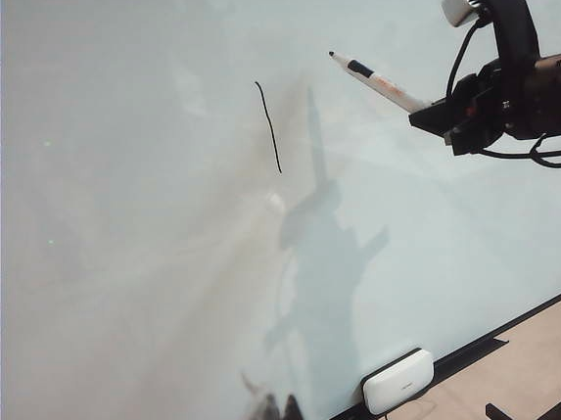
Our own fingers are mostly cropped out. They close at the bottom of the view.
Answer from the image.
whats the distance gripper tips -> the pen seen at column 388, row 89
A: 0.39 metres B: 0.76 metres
A
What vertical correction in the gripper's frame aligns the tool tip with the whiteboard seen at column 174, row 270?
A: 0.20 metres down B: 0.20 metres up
A
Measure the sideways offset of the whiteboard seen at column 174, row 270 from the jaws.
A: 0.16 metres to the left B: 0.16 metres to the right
A
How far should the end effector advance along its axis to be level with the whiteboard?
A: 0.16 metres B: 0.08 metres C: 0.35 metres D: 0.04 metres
C
